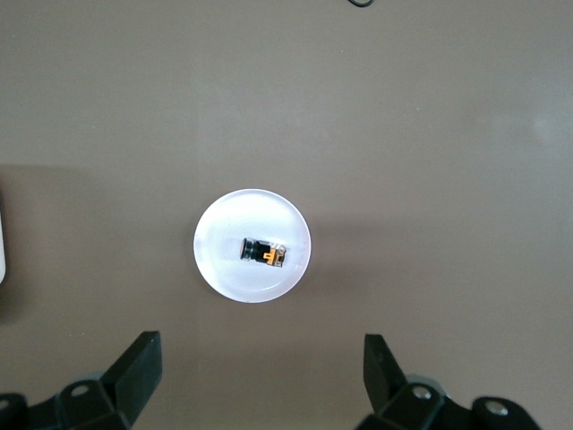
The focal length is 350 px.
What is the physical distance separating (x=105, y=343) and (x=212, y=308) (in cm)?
19.2

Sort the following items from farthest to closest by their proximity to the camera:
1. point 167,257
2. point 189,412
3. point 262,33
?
1. point 189,412
2. point 167,257
3. point 262,33

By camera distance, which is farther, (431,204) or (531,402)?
(531,402)

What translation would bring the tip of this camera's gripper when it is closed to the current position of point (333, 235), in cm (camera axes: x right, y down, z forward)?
(8.5, -2.9, 40.8)

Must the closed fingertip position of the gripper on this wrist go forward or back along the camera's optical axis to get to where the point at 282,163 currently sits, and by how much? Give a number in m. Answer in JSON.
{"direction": "forward", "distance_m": 0.388}

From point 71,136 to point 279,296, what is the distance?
1.361 feet

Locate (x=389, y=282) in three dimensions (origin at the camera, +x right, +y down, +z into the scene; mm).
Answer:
(170, 112, 587)

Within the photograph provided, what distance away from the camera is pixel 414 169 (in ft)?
1.843

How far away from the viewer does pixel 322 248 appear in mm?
574

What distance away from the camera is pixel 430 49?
0.537m

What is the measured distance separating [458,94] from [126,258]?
0.596 metres

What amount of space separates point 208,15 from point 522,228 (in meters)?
0.614

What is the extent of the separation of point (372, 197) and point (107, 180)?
1.385 ft

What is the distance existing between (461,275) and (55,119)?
70.3 cm

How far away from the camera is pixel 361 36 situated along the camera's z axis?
0.529 m

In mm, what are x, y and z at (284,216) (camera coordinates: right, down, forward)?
(-7, -1, 559)

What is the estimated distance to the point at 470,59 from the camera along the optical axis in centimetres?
54.1

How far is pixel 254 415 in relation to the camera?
2.001 feet

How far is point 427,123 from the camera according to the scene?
55.2cm

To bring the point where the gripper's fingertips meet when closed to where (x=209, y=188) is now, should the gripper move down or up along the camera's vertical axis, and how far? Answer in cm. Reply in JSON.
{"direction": "up", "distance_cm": 10.5}

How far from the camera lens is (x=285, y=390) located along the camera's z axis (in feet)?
1.987

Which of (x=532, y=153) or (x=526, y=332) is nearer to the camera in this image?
(x=532, y=153)

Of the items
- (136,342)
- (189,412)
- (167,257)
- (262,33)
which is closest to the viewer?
(136,342)

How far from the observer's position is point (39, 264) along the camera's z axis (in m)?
0.557

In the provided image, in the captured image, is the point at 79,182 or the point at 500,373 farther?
the point at 500,373

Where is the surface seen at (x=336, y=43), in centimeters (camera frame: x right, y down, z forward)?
(7.3, -26.6, 52.9)

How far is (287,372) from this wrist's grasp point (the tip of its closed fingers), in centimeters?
48.6
